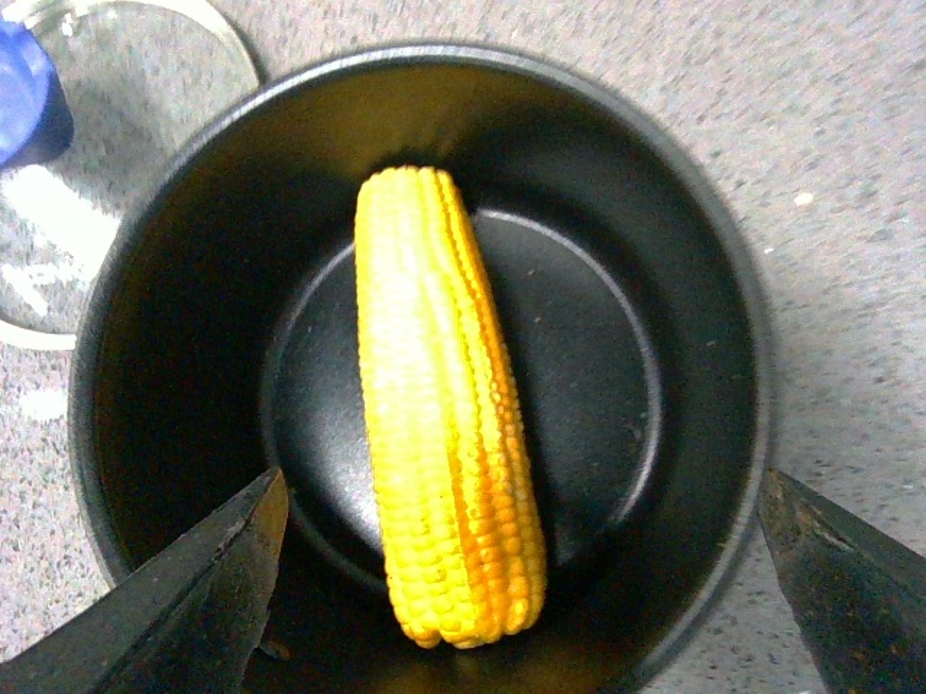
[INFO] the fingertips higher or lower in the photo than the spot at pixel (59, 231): Lower.
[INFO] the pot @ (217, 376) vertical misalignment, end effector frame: 3.8 cm down.
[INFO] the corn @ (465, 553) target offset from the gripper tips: 0.8 cm to the left, 6.3 cm down, 3.9 cm forward.
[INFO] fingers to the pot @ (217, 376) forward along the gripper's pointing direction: 9.5 cm.
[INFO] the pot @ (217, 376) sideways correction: 9.5 cm to the left.
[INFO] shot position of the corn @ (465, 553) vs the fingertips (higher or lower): Lower.
